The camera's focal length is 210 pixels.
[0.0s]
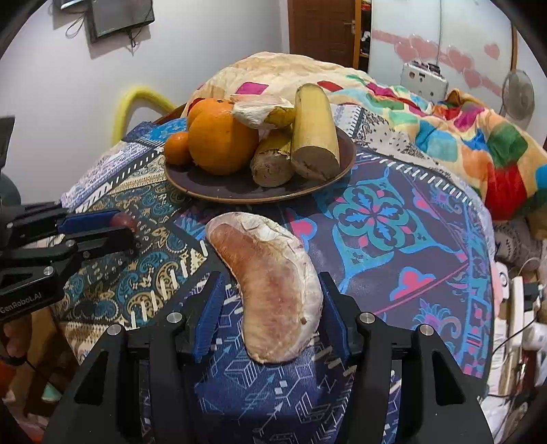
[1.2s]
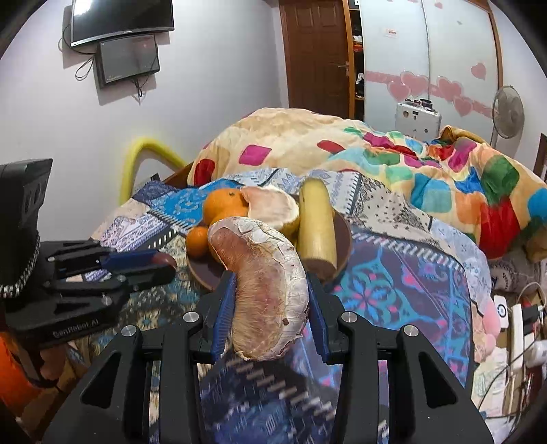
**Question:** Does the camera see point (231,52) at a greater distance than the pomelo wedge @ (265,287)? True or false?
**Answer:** true

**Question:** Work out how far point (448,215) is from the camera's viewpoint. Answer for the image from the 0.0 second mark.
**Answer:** 149 mm

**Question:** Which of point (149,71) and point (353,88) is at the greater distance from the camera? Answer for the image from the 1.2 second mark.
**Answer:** point (353,88)

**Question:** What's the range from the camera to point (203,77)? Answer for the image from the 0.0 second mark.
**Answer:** 1290 mm

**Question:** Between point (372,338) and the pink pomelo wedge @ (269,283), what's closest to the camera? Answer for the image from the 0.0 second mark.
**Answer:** point (372,338)

